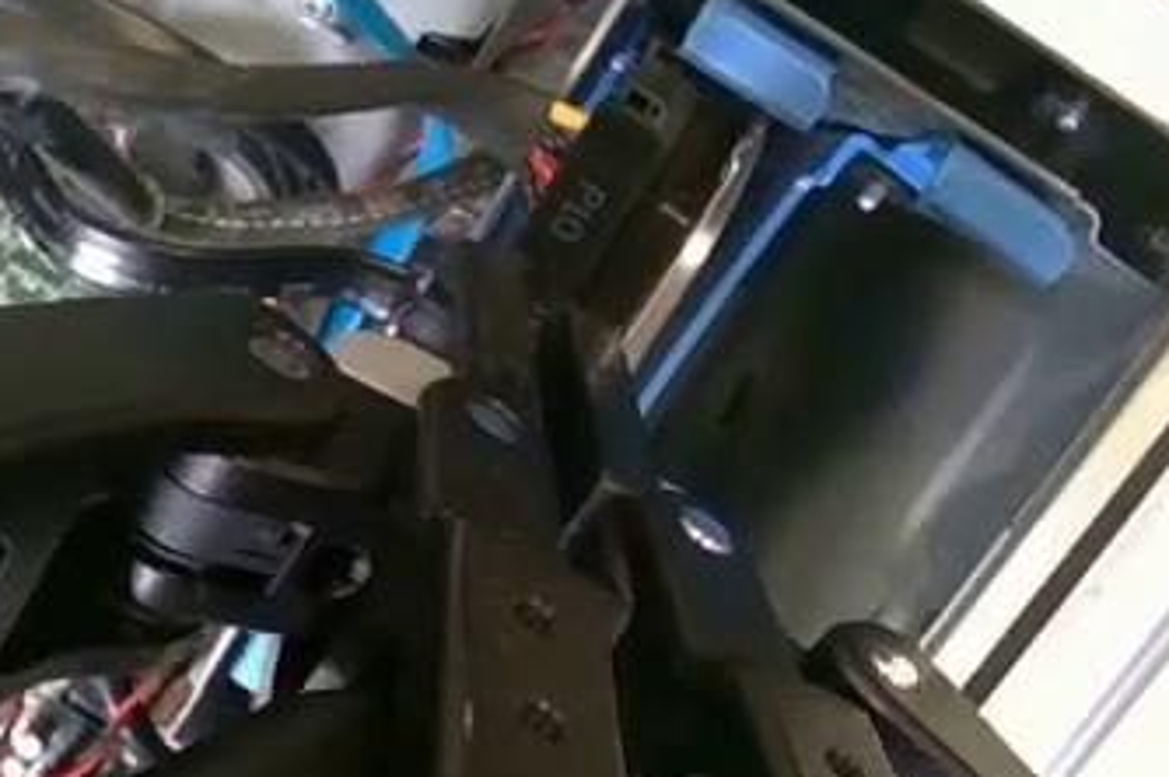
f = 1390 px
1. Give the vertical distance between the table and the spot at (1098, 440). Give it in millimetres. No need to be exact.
158 millimeters
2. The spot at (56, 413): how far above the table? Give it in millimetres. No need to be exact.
221 millimeters
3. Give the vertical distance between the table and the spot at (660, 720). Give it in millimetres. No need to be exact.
208 millimeters
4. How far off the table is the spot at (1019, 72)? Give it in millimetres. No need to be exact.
150 millimeters
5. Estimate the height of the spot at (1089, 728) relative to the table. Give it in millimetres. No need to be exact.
0 millimeters
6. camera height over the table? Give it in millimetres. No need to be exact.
308 millimeters
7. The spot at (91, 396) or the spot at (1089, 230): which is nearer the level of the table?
the spot at (1089, 230)
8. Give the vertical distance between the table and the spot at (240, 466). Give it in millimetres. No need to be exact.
209 millimeters
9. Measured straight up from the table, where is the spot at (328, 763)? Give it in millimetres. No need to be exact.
232 millimeters
